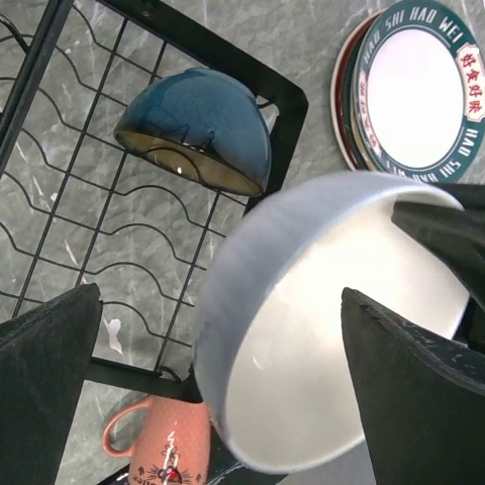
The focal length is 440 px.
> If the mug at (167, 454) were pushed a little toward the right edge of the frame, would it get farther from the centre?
no
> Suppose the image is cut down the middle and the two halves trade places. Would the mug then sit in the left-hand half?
no
